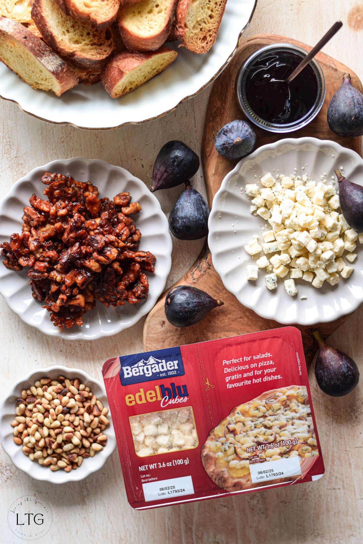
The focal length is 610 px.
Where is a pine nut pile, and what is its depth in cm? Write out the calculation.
Location: (59, 422)
Endpoints: (16, 403), (105, 444)
Span in the image = √((105 − 16)² + (444 − 403)²) = 98 px
True span ≈ 8.6 cm
Depth = focal length × true span / span in the image = 610 × 8.6 / 98 = 53.5 cm
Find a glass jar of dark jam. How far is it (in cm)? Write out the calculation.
Location: (279, 95)
Endpoints: (246, 61), (314, 116)
Span in the image = √((314 − 246)² + (116 − 61)²) = 87 px
True span ≈ 7.3 cm
Depth = focal length × true span / span in the image = 610 × 7.3 / 87 = 51.2 cm
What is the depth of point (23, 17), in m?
0.480
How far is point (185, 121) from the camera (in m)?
0.545
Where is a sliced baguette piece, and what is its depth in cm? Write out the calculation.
Location: (134, 69)
Endpoints: (103, 84), (175, 51)
Span in the image = √((175 − 103)² + (84 − 51)²) = 79 px
True span ≈ 6.3 cm
Depth = focal length × true span / span in the image = 610 × 6.3 / 79 = 48.6 cm
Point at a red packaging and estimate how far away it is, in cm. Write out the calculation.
Location: (213, 418)
Endpoints: (117, 433), (309, 403)
Span in the image = √((309 − 117)² + (433 − 403)²) = 194 px
True span ≈ 15.3 cm
Depth = focal length × true span / span in the image = 610 × 15.3 / 194 = 48.1 cm
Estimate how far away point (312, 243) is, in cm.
49.6
